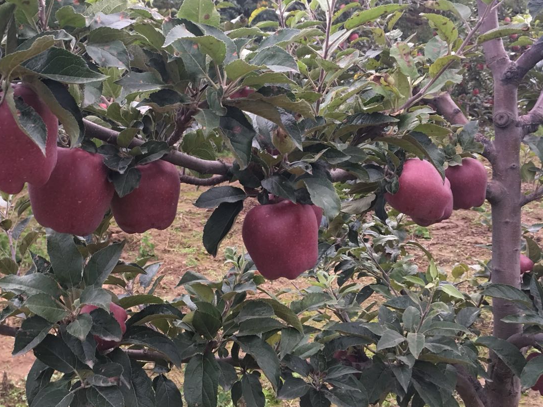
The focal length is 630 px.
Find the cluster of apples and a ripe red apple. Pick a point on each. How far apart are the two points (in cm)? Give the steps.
Cluster of apples: at (438, 190), depth ≈ 79.8 cm
Ripe red apple: at (10, 143), depth ≈ 47.0 cm
Offset in the image plane ≈ 45.6 cm
Depth offset = 79.8 − 47.0 = 32.8 cm
Total distance = √(offset in the image plane² + depth offset²) = √(45.6² + 32.8²) = 56.2 cm
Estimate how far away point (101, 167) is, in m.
0.596
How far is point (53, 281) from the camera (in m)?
0.677
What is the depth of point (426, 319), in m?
0.838
